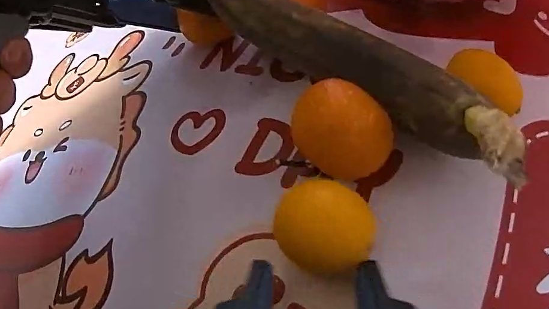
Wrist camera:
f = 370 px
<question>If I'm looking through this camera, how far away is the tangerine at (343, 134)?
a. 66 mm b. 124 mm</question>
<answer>b</answer>
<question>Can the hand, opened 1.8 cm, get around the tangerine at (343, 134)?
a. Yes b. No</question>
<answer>b</answer>
